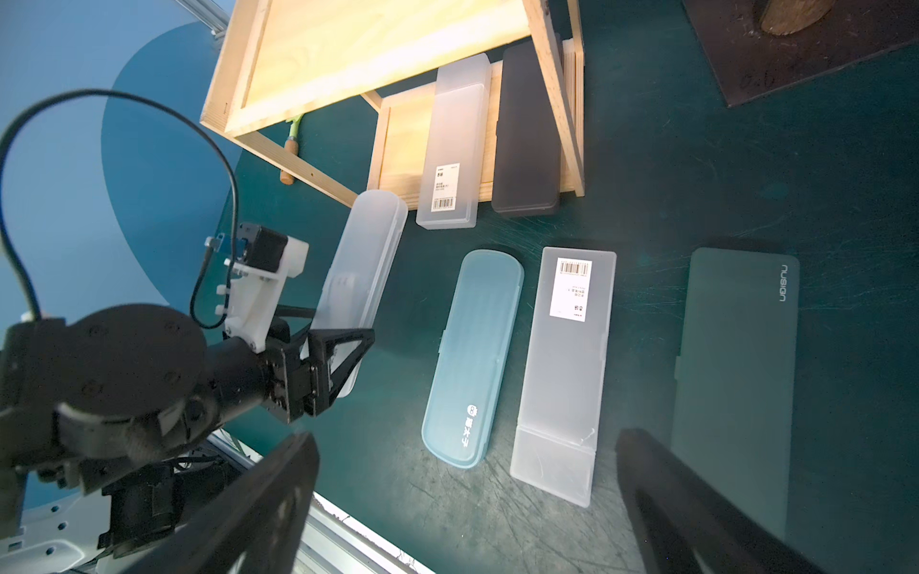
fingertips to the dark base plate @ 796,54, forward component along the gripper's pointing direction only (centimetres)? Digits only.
29.1
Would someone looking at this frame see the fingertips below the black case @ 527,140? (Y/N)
Y
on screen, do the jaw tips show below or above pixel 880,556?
above
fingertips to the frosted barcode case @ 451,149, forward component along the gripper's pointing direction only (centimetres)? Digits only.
35.4
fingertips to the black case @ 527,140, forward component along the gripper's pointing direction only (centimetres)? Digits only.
31.6
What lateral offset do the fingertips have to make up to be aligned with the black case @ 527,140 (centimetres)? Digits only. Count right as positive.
7.2
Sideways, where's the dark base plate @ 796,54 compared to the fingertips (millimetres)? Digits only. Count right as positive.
311
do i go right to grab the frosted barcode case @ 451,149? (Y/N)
N
